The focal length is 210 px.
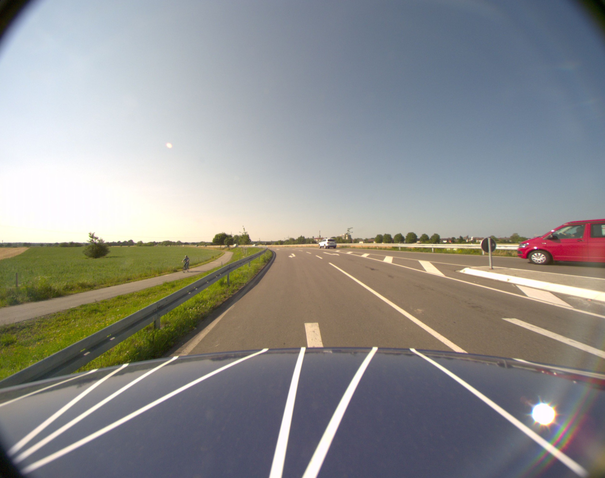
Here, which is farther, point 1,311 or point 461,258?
point 461,258

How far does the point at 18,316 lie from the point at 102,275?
12936mm

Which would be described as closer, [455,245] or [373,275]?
[373,275]

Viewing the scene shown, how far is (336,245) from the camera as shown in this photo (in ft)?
106

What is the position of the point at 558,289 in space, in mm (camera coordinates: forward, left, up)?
(5696, -6821, -1285)

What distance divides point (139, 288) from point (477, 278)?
675 inches

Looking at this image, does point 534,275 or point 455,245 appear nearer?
point 534,275

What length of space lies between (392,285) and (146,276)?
2000cm

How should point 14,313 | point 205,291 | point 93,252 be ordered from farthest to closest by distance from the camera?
1. point 93,252
2. point 14,313
3. point 205,291

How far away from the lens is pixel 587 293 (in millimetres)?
5181

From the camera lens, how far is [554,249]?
9299 mm

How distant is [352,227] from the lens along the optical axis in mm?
44711

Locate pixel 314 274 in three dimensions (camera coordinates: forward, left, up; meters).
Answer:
(10.37, -0.51, -1.59)

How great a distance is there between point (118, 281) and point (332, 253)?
58.1ft

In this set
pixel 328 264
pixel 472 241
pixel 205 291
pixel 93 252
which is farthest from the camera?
pixel 93 252

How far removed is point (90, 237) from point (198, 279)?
6004cm

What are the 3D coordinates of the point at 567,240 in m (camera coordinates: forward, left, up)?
(8.99, -11.16, 0.05)

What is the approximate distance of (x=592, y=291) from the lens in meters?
5.28

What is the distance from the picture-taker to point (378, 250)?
25626 millimetres

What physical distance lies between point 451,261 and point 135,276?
2326 cm

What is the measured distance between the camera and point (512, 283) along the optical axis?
6.66 metres

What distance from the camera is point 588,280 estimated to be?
706cm

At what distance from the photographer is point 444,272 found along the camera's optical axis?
30.9ft
